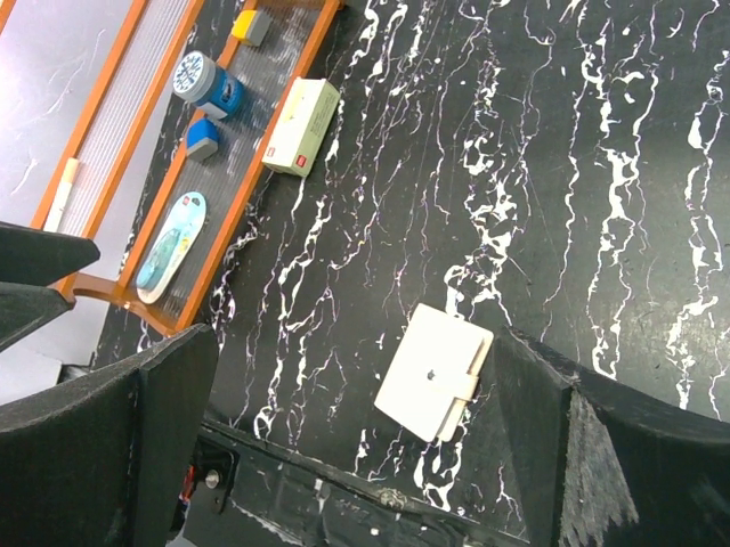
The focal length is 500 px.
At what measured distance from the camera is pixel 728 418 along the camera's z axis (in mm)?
327

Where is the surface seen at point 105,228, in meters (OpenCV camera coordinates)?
(-0.398, -0.069, 0.767)

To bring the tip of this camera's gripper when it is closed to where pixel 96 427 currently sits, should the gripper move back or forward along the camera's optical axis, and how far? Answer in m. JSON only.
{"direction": "back", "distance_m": 0.064}

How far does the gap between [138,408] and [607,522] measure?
88mm

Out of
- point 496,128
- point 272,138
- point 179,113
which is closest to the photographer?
point 496,128

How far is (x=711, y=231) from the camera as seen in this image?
0.36 metres

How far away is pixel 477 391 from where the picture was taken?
1.400ft

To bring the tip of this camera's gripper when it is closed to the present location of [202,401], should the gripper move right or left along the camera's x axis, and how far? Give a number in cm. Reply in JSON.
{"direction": "left", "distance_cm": 4.1}

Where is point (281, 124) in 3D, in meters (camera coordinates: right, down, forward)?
(-0.101, -0.180, 0.603)

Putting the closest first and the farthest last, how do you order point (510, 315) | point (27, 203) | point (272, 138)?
1. point (510, 315)
2. point (272, 138)
3. point (27, 203)

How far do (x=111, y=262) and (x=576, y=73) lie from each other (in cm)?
69.6

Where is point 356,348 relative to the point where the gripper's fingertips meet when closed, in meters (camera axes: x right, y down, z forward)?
(-0.004, 0.057, 0.357)

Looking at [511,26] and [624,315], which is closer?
[624,315]

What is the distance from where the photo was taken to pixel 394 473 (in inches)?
17.74

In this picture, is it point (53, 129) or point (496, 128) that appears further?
point (53, 129)

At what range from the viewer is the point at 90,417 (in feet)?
0.27

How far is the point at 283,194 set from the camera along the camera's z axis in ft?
2.04

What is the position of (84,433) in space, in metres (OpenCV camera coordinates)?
(-0.046, 0.026, 0.082)

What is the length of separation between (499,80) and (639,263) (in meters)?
0.23

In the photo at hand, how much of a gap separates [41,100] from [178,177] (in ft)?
0.72

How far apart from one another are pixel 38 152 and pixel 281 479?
0.58 meters

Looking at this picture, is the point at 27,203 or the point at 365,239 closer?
the point at 365,239

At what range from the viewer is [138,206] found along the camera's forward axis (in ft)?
2.62

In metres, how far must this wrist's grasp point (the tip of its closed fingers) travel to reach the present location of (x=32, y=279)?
0.27

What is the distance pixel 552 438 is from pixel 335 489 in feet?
1.40

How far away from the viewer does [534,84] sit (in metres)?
0.47

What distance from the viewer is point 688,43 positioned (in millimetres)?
402
